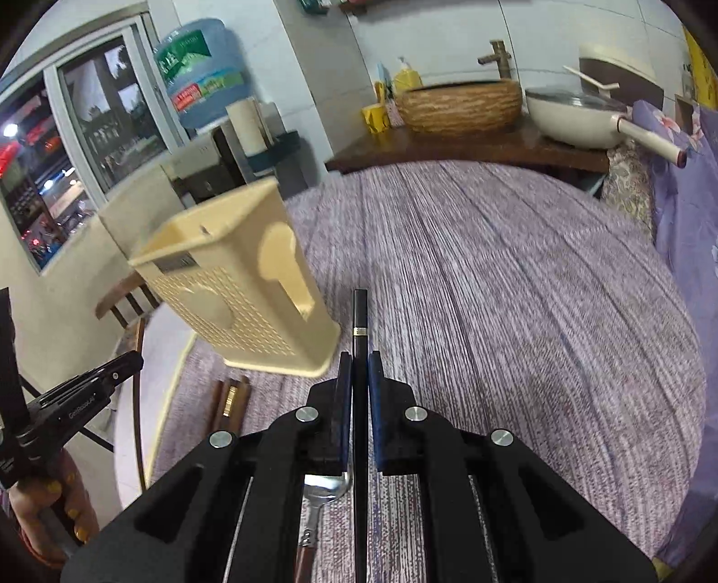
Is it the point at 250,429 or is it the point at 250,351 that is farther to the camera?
the point at 250,351

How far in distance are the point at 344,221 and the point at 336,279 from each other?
5.46 inches

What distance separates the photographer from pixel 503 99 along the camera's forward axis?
48.5cm

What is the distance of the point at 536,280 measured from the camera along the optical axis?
23.4 centimetres

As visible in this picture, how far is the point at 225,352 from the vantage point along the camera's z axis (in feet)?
0.842

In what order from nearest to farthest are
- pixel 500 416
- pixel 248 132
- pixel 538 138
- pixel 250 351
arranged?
1. pixel 500 416
2. pixel 250 351
3. pixel 538 138
4. pixel 248 132

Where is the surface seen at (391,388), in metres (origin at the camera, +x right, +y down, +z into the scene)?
(0.012, 0.034, 0.095)

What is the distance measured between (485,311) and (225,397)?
25.8cm

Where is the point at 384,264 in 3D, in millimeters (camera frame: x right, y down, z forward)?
(29, -32, 321)

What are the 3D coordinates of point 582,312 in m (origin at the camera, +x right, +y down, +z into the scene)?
(0.198, 0.019, 0.189)

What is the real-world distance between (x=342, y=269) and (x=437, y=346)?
0.162m

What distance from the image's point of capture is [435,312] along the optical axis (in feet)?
0.812

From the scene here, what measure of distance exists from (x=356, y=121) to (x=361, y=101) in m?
0.097

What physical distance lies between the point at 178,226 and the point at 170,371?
19.4 centimetres

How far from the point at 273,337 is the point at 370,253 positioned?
181 mm

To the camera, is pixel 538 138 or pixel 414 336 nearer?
pixel 414 336

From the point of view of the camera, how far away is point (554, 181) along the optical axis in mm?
351

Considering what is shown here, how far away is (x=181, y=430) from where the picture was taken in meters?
0.223

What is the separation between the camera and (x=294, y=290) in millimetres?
198

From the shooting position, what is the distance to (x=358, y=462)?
97 millimetres

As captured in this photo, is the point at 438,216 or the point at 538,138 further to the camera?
the point at 538,138

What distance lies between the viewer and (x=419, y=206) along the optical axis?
1.309 ft

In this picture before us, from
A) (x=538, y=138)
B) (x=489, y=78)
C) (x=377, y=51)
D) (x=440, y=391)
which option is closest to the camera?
(x=440, y=391)
